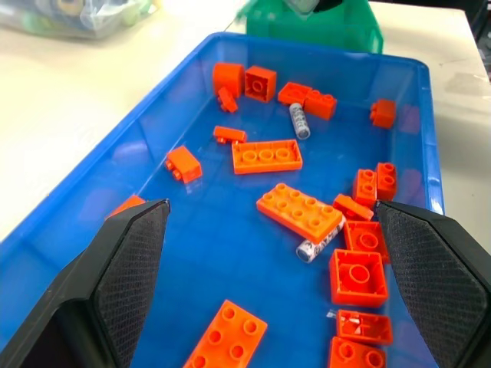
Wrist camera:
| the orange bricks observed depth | 260 millimeters |
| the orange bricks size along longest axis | 57 millimeters |
